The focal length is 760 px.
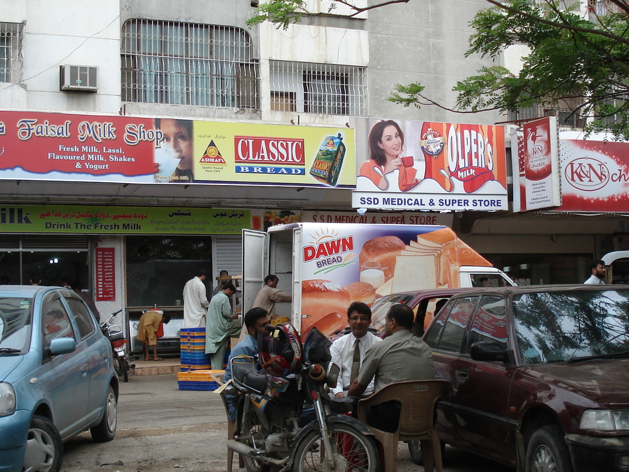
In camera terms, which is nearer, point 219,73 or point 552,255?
point 219,73

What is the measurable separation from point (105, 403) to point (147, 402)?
3323mm

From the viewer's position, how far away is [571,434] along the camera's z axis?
440cm

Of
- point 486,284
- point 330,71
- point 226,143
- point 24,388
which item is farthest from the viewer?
point 330,71

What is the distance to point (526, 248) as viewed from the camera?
19.6 m

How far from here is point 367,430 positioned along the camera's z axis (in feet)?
16.7

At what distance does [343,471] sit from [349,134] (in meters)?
11.1

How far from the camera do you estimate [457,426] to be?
596 cm

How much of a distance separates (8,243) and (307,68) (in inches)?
294

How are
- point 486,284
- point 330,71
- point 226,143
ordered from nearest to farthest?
1. point 486,284
2. point 226,143
3. point 330,71

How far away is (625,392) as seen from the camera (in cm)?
441

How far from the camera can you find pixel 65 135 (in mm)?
13866

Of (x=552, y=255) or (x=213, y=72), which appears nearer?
(x=213, y=72)

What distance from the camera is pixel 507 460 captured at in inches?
205

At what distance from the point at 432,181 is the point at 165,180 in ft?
18.2

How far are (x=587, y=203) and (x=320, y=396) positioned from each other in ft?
43.5

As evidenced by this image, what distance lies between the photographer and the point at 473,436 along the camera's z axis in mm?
5696

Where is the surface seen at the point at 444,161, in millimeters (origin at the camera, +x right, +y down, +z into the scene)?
(2772, -1579, 16223)

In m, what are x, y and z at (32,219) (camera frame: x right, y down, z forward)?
(-5.54, -0.32, 15.20)

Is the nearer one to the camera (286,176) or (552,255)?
(286,176)

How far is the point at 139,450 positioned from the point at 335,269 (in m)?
5.11

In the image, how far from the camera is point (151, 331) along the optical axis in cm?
1561

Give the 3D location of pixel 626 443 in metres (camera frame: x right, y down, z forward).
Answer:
(1.75, 1.16, 4.18)
